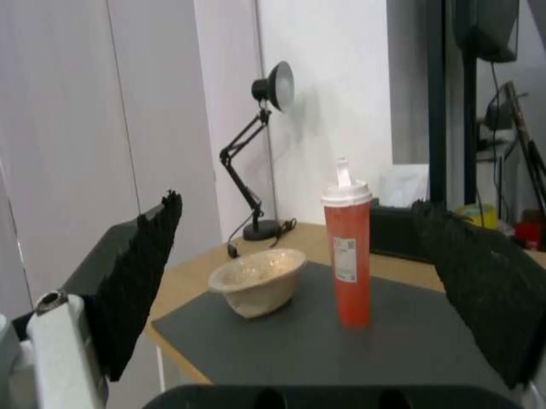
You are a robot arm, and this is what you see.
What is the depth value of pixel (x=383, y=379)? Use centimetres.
38.1 centimetres.
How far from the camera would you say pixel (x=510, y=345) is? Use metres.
0.078 metres.
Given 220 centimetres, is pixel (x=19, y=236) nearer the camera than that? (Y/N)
Y.
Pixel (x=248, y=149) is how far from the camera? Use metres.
1.247 metres.
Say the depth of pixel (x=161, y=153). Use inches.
49.9 inches.
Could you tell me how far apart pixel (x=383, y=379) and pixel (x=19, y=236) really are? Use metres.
1.164 metres.
